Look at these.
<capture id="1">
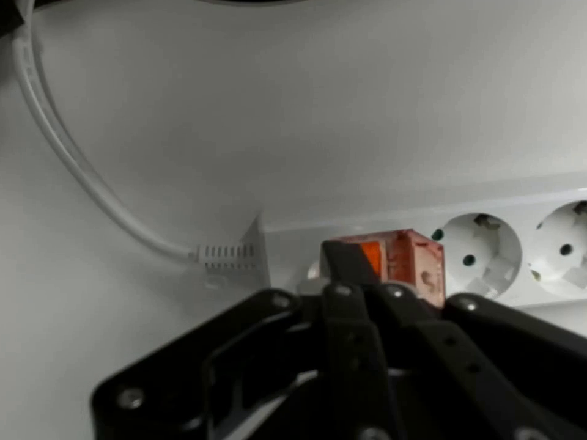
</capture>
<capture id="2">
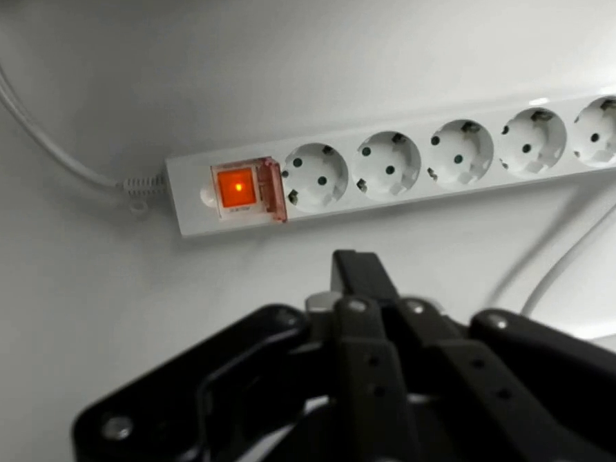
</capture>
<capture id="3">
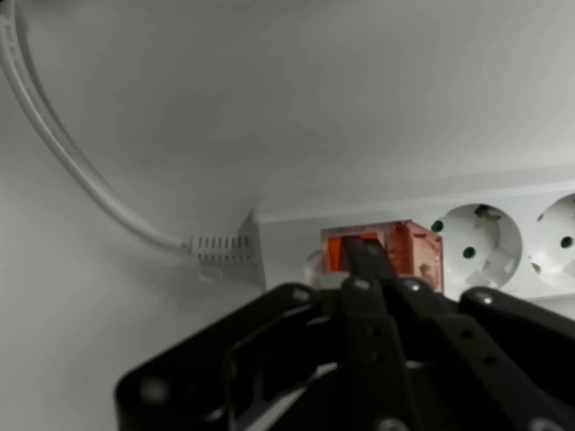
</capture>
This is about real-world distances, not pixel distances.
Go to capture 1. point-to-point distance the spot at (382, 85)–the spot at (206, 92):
8.2 cm.
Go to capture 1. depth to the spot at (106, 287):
22.8 cm.
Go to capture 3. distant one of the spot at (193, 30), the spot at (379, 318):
The spot at (193, 30).
